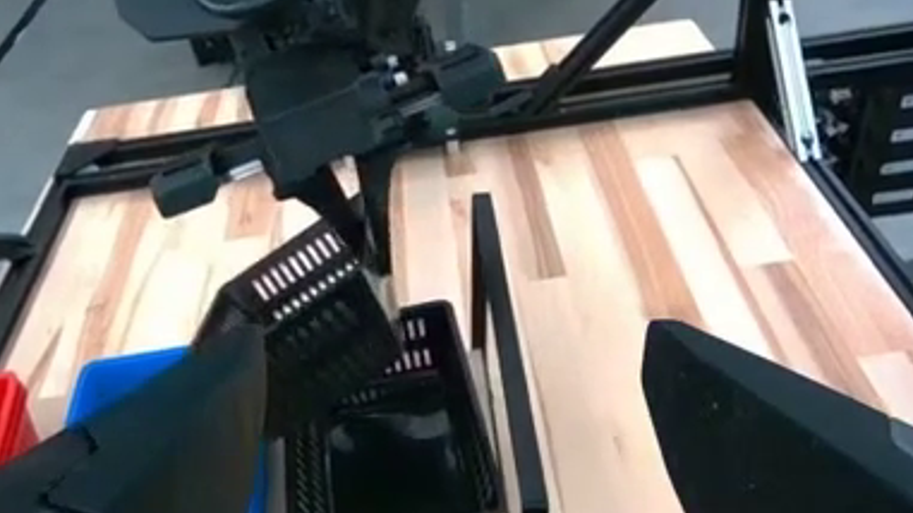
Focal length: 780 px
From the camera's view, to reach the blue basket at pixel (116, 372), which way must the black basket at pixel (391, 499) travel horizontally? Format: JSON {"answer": "left"}
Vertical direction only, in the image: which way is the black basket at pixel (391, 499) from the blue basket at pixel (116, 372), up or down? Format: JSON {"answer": "down"}
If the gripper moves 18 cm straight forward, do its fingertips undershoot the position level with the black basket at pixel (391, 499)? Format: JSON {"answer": true}
